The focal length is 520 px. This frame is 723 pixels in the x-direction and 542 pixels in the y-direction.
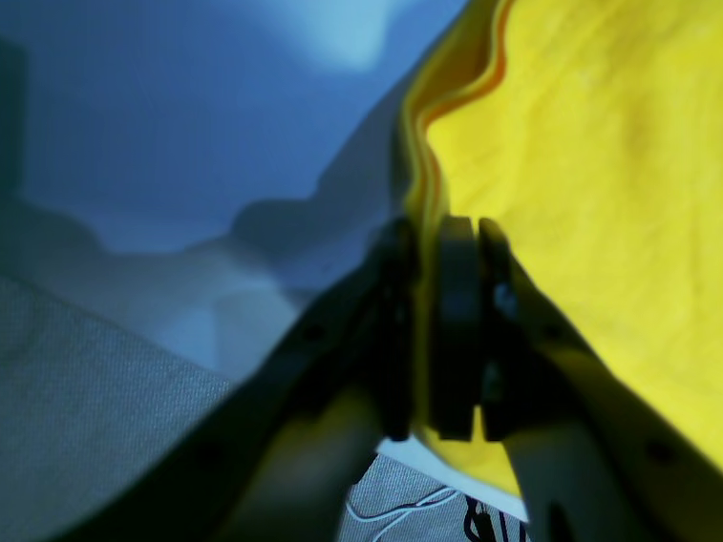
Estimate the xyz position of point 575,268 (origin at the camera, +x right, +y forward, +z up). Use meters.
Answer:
(0.059, 0.137, 0.001)

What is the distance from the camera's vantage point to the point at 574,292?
139mm

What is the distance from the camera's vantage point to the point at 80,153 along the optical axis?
124 mm

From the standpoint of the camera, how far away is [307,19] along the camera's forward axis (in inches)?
4.59

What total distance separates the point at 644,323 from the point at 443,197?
0.074m

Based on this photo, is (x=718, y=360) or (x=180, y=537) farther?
(x=718, y=360)

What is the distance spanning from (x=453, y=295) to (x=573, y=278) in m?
0.064

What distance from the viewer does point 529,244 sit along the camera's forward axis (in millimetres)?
136

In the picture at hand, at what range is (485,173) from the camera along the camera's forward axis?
0.429 ft

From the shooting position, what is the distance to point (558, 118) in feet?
0.417

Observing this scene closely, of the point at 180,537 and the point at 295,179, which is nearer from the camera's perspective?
the point at 180,537

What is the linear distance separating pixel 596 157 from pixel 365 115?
0.061 meters

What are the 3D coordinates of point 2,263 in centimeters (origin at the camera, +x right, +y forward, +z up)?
(-8.0, 13.0, 0.1)

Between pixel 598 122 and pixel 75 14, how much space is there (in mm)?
119

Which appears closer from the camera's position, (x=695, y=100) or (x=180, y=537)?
(x=180, y=537)

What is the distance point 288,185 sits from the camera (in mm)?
127

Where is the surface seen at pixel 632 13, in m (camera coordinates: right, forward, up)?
(0.066, 0.119, 0.063)

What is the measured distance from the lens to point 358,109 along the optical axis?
0.122 meters

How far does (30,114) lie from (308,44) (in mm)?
61

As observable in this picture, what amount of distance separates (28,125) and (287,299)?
0.065 m

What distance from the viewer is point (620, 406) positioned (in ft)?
0.212
